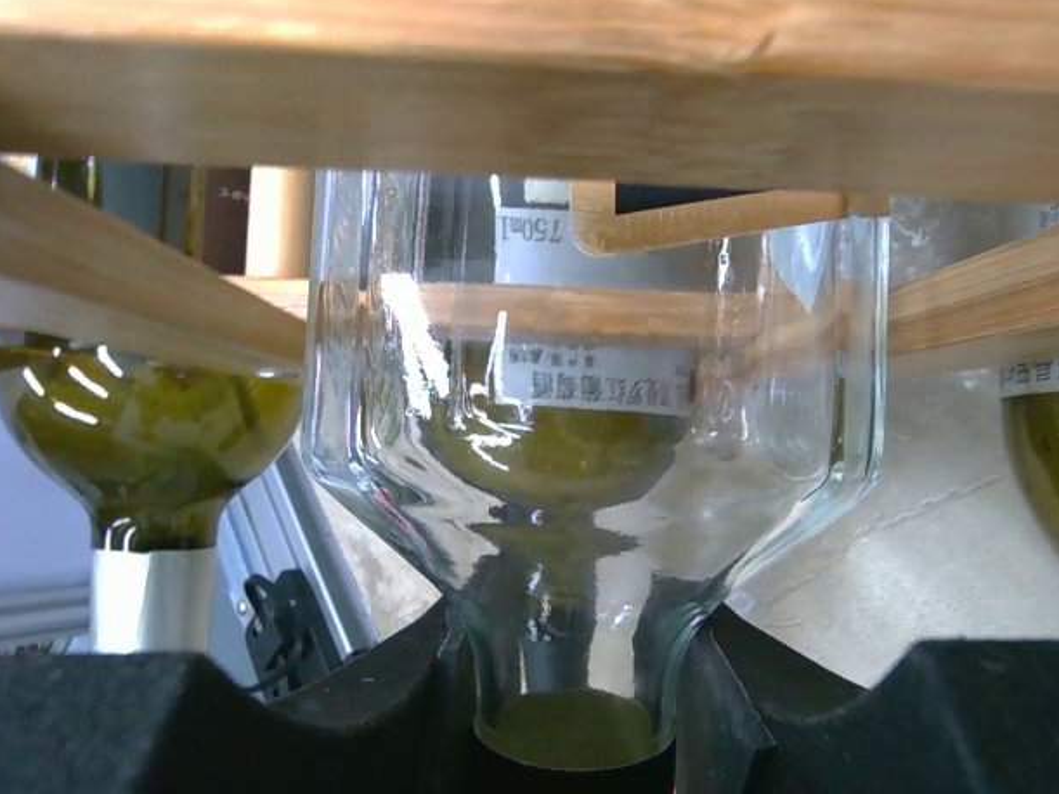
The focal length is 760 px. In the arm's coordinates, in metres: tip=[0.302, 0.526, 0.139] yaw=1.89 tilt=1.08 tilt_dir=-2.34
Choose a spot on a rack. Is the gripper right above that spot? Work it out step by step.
Rack: at (1009, 82)
Where the gripper would land: (828, 548)
Gap right in the picture ≈ 0.093 m
Gap up in the picture ≈ 0.033 m
Picture right, in the arm's axes = (cos(yaw), sin(yaw)) = (cos(1.89), sin(1.89)) = (-0.314, 0.949)
Picture up, in the arm's axes = (-sin(yaw), cos(yaw)) = (-0.949, -0.314)
Move = gap right × picture right + gap up × picture up = 0.093 × (-0.314, 0.949) + 0.033 × (-0.949, -0.314) = (-0.061, 0.078) m
Goal = tip + move = (0.302, 0.526) + (-0.061, 0.078) = (0.241, 0.604) m
Distance to move = √((-0.061)² + 0.078²) = 0.099 m
Lined up (within 0.02 m)? 0.099 ≥ 0.02, so no
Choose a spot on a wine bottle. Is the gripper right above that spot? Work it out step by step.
Wine bottle: at (153, 434)
Where the gripper would land: (828, 548)
Gap right in the picture ≈ -0.097 m
Gap up in the picture ≈ 0.030 m
Picture right, in the arm's axes = (cos(yaw), sin(yaw)) = (cos(1.89), sin(1.89)) = (-0.314, 0.949)
Picture up, in the arm's axes = (-sin(yaw), cos(yaw)) = (-0.949, -0.314)
Move = gap right × picture right + gap up × picture up = -0.097 × (-0.314, 0.949) + 0.030 × (-0.949, -0.314) = (0.002, -0.101) m
Goal = tip + move = (0.302, 0.526) + (0.002, -0.101) = (0.304, 0.425) m
Distance to move = √(0.002² + (-0.101)²) = 0.101 m
Lined up (within 0.02 m)? 0.101 ≥ 0.02, so no
